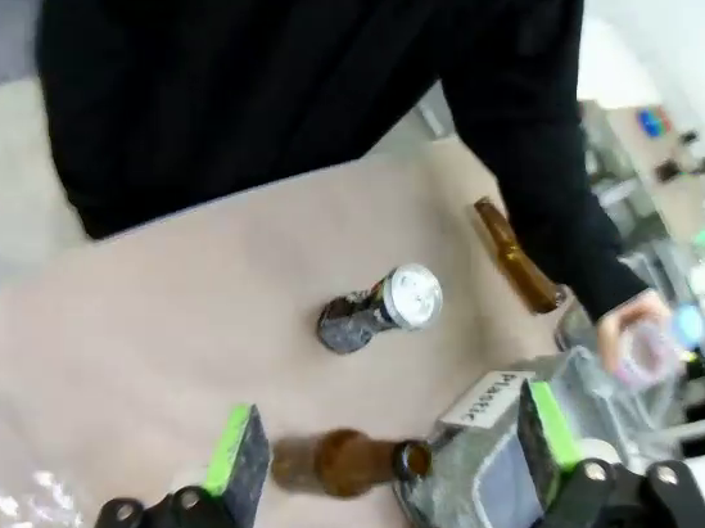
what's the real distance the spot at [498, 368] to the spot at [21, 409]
54.2 cm.

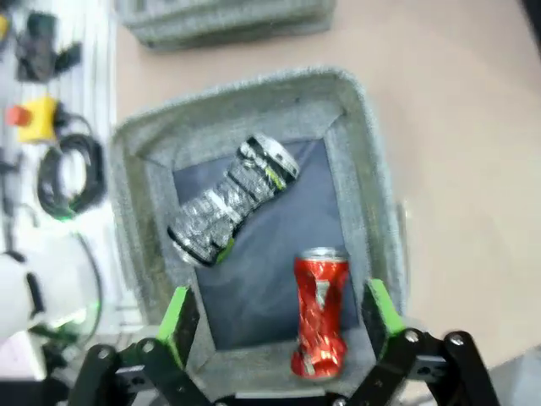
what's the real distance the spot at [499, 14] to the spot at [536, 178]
24.1 cm.

